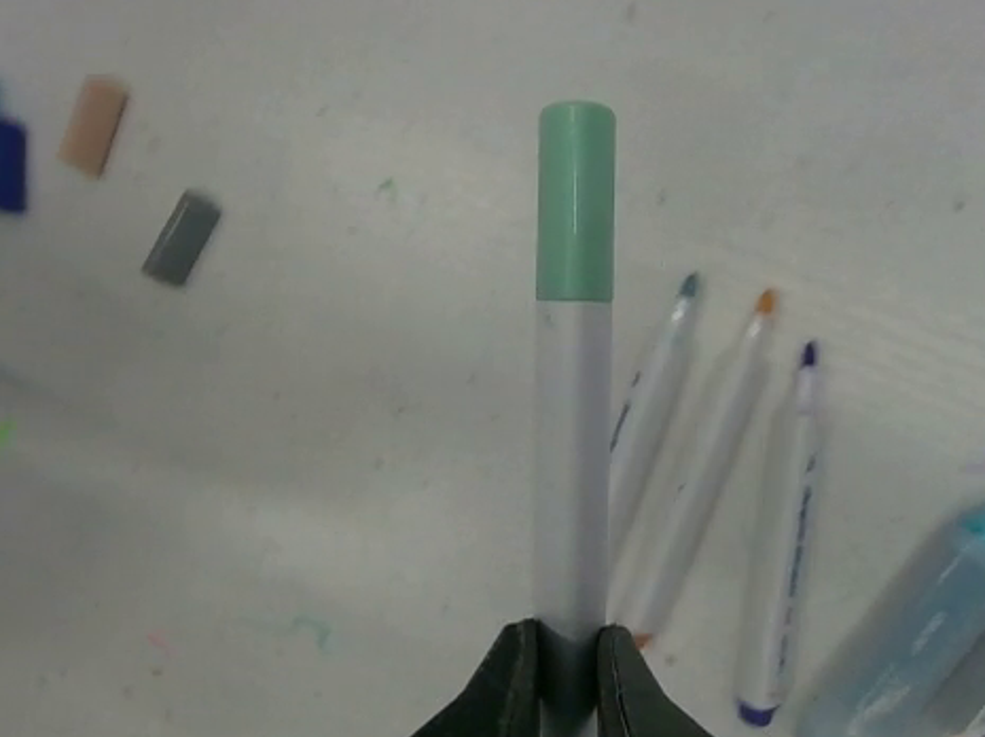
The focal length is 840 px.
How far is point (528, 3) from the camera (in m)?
0.243
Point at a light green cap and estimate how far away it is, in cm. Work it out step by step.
Location: (575, 246)
Edges: (574, 299), (578, 102)
Size in pixels = sqrt((578 - 574)^2 + (299 - 102)^2) = 197 px
Actual size ≈ 3.0 cm
Depth = focal length * actual size / size in pixels = 840 * 3.0 / 197 = 12.8 cm
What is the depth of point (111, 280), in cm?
28.3
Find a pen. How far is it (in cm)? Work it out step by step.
Location: (793, 454)
Edges: (754, 725), (811, 342)
Size in pixels = sqrt((811 - 754)^2 + (725 - 342)^2) = 387 px
Actual size ≈ 11.2 cm
Depth = focal length * actual size / size in pixels = 840 * 11.2 / 387 = 24.3 cm
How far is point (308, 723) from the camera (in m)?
0.286
